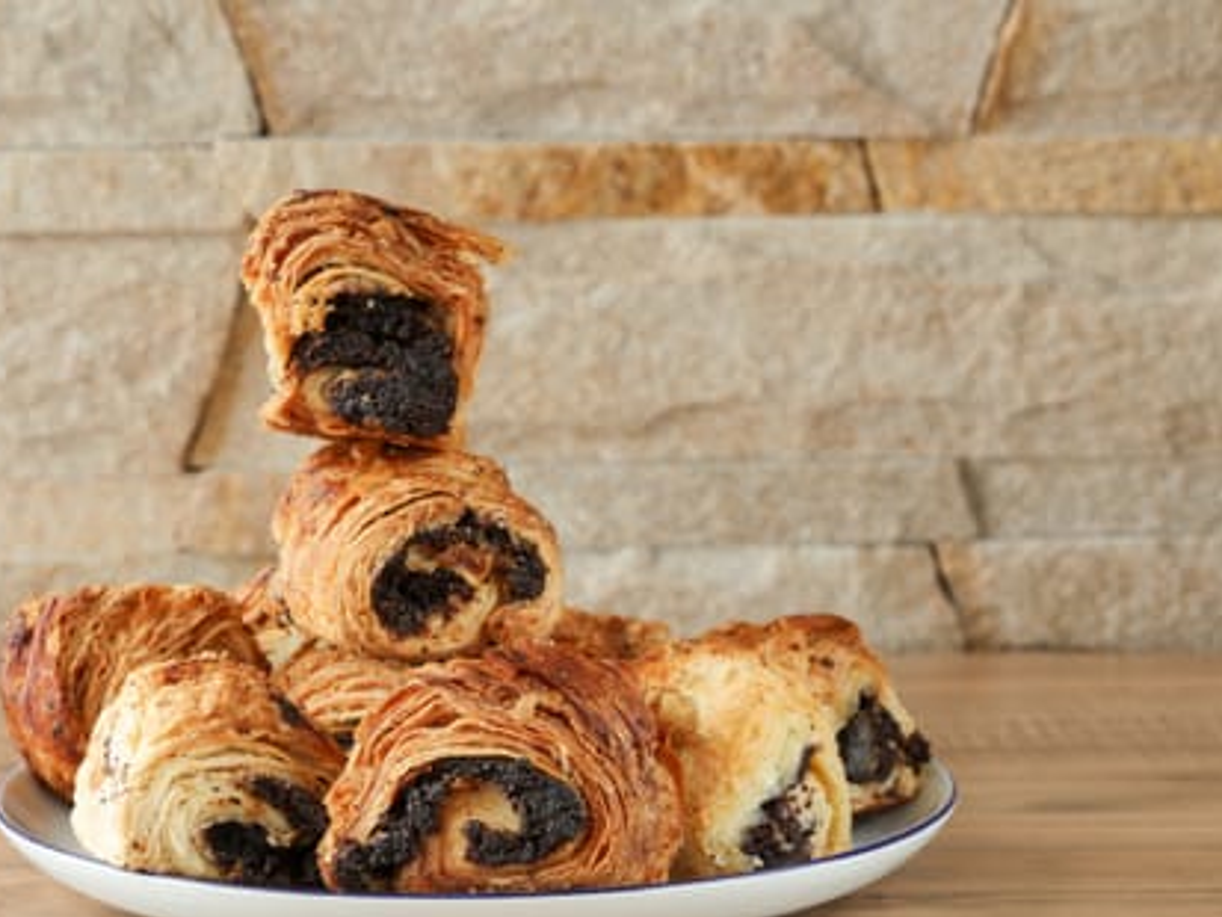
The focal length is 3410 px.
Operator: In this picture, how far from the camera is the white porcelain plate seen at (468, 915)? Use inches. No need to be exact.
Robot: 30 in.
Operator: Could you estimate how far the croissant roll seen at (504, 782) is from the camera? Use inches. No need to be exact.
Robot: 31 in.
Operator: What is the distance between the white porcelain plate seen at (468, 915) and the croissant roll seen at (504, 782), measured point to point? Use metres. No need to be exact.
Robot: 0.03 m.
